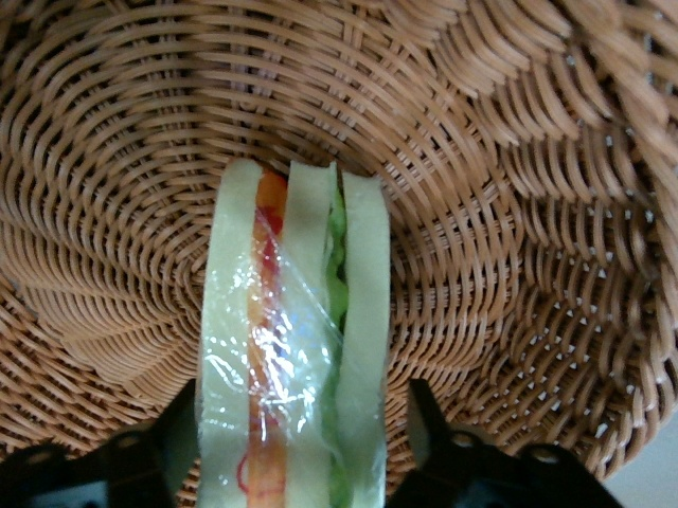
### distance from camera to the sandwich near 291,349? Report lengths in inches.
About 4.2in.

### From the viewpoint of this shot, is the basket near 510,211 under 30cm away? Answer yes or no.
Yes.

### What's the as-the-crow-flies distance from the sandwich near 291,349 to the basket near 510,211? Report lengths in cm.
About 8.8cm.

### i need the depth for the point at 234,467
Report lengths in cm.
About 10.3cm.

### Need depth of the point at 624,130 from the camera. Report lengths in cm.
About 8.8cm.

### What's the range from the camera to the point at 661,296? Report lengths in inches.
About 4.0in.

